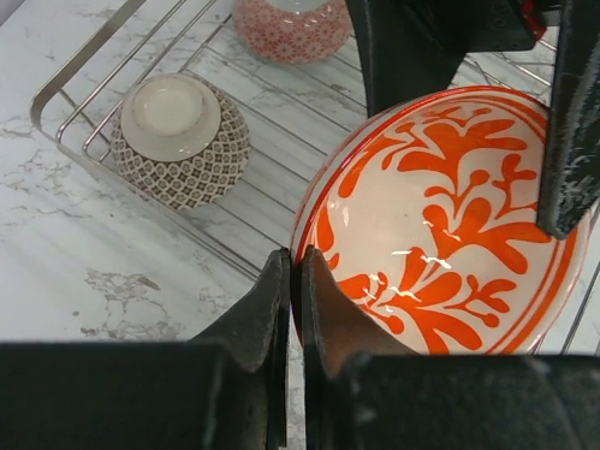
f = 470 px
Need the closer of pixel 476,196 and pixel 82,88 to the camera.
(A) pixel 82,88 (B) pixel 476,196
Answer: B
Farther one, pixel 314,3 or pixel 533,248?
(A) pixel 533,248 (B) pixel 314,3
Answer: B
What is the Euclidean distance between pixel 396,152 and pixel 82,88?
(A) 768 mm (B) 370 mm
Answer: B
